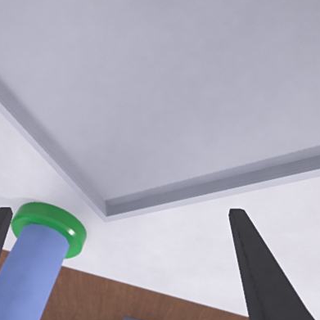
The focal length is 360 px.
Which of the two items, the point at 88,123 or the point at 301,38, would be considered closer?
the point at 301,38

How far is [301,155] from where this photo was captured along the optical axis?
28.4cm

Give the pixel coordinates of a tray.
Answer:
[162,67]

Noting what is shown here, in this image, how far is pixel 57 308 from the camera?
88.56 inches

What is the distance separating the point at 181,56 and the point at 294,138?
0.343ft

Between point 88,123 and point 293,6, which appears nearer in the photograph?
point 293,6

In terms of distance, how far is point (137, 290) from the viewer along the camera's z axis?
1844 mm

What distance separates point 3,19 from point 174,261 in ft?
1.016

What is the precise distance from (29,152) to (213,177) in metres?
0.177

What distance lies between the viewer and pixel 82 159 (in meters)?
0.332

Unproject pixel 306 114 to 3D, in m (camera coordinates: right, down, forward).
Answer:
(0.101, -0.031, 0.260)

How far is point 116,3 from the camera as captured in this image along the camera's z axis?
0.757ft

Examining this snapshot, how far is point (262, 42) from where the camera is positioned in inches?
9.14

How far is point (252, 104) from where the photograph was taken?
0.860 ft

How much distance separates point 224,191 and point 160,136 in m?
0.072

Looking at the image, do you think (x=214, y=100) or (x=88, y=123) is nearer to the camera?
(x=214, y=100)

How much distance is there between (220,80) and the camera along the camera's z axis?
0.834 feet

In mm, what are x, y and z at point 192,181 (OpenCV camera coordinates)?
(29, 19, 325)
